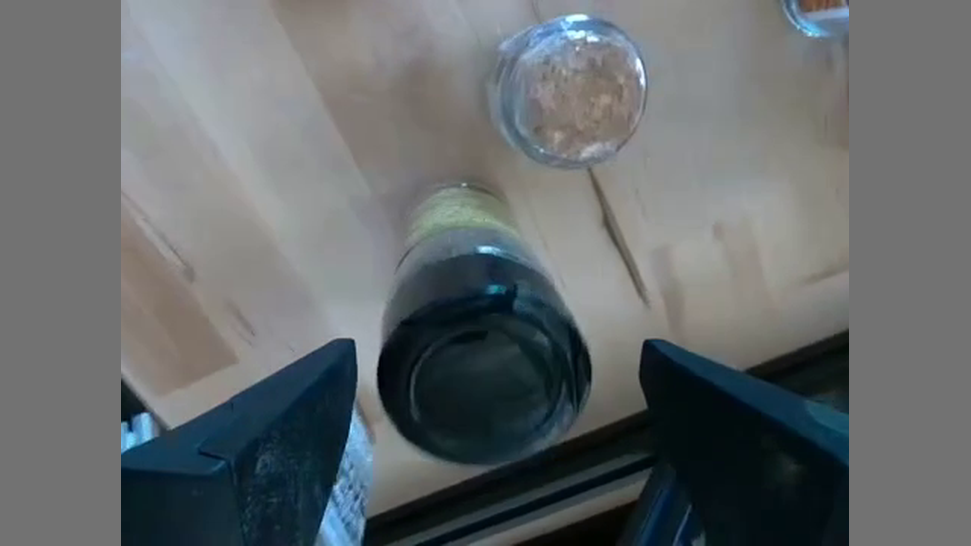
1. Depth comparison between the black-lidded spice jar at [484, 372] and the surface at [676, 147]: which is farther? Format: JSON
{"answer": "surface at [676, 147]"}
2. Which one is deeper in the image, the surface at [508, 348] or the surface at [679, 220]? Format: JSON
{"answer": "surface at [679, 220]"}
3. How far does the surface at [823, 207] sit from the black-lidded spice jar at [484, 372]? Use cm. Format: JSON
{"answer_cm": 18.4}
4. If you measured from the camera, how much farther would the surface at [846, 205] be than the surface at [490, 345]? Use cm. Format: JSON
{"answer_cm": 11.3}
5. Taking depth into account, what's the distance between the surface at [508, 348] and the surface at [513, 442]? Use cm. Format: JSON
{"answer_cm": 2.2}
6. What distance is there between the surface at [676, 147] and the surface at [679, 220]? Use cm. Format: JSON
{"answer_cm": 3.0}
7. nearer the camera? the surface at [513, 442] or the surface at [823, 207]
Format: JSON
{"answer": "surface at [513, 442]"}
